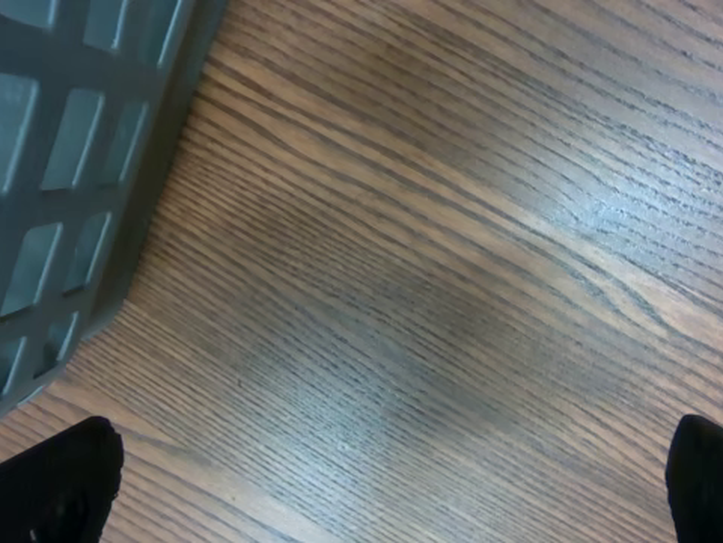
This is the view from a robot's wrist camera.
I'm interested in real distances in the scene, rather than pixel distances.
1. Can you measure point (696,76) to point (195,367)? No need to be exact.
My estimate is 0.22 m.
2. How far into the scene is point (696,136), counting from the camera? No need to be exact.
The depth is 0.16 m.
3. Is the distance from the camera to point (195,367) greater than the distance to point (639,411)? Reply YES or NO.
YES.
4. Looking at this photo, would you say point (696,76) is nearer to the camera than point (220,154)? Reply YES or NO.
YES.
